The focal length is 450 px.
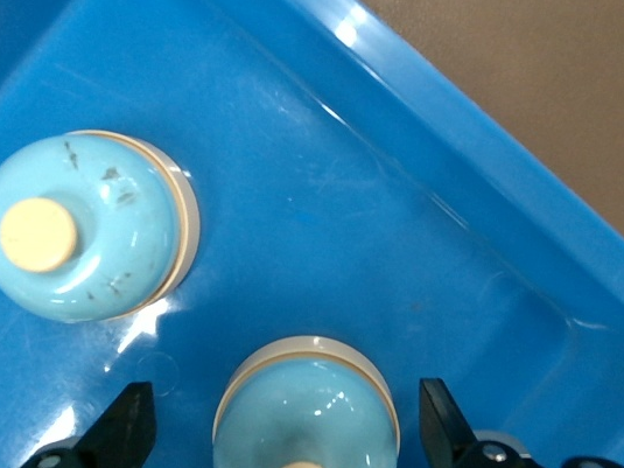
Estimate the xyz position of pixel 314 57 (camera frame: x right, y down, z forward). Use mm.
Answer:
(1, -56, 141)

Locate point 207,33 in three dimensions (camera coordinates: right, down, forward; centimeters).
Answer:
(-3.7, -7.0, 15.5)

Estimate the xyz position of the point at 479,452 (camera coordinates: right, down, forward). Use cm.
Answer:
(3.9, 5.1, 10.5)

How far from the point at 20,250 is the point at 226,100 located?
3.13 inches

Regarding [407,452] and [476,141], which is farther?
[407,452]

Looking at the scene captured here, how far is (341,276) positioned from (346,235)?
15 mm

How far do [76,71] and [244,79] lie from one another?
0.195 ft

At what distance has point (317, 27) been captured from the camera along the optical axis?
5.11 inches

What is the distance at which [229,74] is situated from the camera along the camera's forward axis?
15.7cm

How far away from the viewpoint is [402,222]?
16.0cm

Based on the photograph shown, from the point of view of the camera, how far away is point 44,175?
0.12 m

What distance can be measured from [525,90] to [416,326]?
3.70 inches

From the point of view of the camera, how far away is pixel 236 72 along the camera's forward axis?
0.16 meters

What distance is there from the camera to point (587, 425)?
0.14 meters

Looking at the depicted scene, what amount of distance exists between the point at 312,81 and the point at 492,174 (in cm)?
6.6

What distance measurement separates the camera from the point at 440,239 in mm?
160

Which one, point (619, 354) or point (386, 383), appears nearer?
point (619, 354)

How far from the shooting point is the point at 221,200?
161mm

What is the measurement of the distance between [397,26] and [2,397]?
0.20 metres

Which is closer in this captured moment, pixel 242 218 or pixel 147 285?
pixel 147 285

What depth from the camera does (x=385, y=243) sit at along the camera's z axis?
0.16 metres
